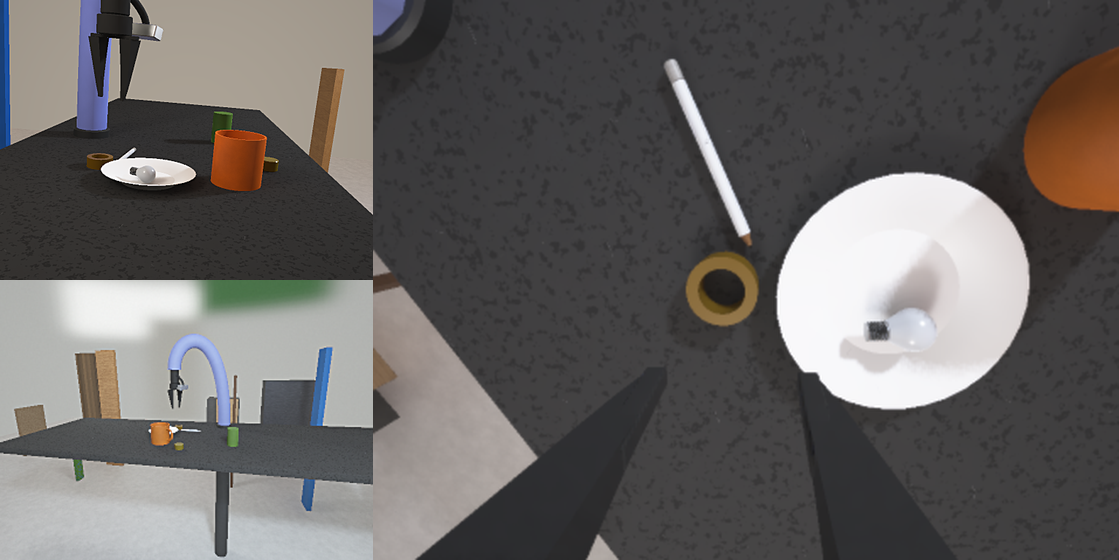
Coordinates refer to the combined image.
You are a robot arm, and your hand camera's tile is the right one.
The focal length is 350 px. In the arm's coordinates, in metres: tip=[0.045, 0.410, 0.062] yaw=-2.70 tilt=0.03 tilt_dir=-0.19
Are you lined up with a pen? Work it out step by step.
Pen: at (707, 149)
Going straight down, the gripper lands at: (750, 290)
Offset right in the picture: about -0.030 m
Offset up in the picture: about 0.088 m
Picture right, in the arm's axes = (cos(yaw), sin(yaw)) = (cos(-2.70), sin(-2.70)) = (-0.904, -0.427)
Picture up, in the arm's axes = (-sin(yaw), cos(yaw)) = (0.427, -0.904)
Move = offset right * picture right + offset up * picture up = -0.030 * (-0.904, -0.427) + 0.088 * (0.427, -0.904) = (0.065, -0.067) m
Goal = tip + move = (0.045, 0.410) + (0.065, -0.067) = (0.110, 0.343) m
Distance to move = sqrt(0.065^2 + (-0.067)^2) = 0.093 m
Lined up (within 0.02 m)? 0.093 >= 0.02, so no
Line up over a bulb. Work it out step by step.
Bulb: at (905, 331)
Going straight down, the gripper lands at: (750, 290)
Offset right in the picture: about 0.100 m
Offset up in the picture: about -0.021 m
Picture right, in the arm's axes = (cos(yaw), sin(yaw)) = (cos(-2.70), sin(-2.70)) = (-0.904, -0.427)
Picture up, in the arm's axes = (-sin(yaw), cos(yaw)) = (0.427, -0.904)
Move = offset right * picture right + offset up * picture up = 0.100 * (-0.904, -0.427) + (-0.021) * (0.427, -0.904) = (-0.099, -0.024) m
Goal = tip + move = (0.045, 0.410) + (-0.099, -0.024) = (-0.054, 0.386) m
Distance to move = sqrt((-0.099)^2 + (-0.024)^2) = 0.102 m
Lined up already (within 0.02 m)? 0.102 >= 0.02, so no
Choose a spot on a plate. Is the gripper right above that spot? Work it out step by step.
Plate: at (893, 271)
Going straight down, the gripper lands at: (750, 290)
Offset right in the picture: about 0.098 m
Offset up in the picture: about 0.012 m
Picture right, in the arm's axes = (cos(yaw), sin(yaw)) = (cos(-2.70), sin(-2.70)) = (-0.904, -0.427)
Picture up, in the arm's axes = (-sin(yaw), cos(yaw)) = (0.427, -0.904)
Move = offset right * picture right + offset up * picture up = 0.098 * (-0.904, -0.427) + 0.012 * (0.427, -0.904) = (-0.083, -0.053) m
Goal = tip + move = (0.045, 0.410) + (-0.083, -0.053) = (-0.038, 0.357) m
Distance to move = sqrt((-0.083)^2 + (-0.053)^2) = 0.098 m
Lined up (within 0.02 m)? 0.098 >= 0.02, so no
